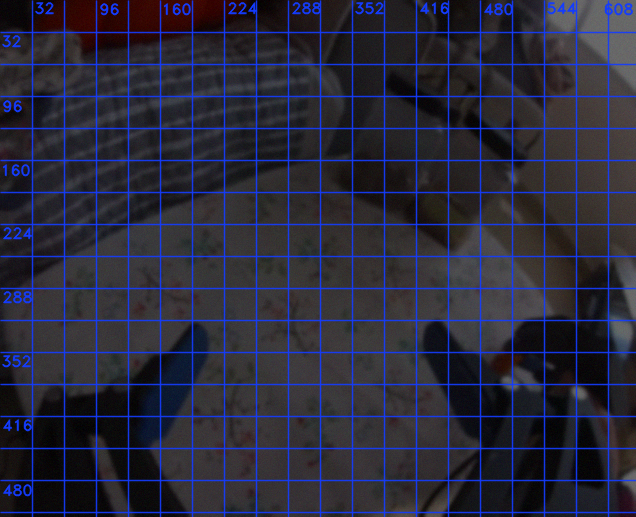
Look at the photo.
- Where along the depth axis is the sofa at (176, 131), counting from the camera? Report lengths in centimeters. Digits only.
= 20.0
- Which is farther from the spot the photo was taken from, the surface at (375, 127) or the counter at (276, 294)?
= surface at (375, 127)
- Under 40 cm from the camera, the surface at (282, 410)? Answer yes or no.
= yes
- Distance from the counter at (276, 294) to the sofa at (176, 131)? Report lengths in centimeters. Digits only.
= 16.6
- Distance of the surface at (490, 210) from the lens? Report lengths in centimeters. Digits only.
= 107.0
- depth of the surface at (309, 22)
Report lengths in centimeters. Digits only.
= 24.6
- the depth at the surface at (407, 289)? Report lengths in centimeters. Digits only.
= 27.8
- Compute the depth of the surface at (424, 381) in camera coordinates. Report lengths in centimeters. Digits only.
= 22.3
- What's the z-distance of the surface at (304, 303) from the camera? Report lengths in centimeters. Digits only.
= 23.5
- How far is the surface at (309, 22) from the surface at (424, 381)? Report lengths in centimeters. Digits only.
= 40.6
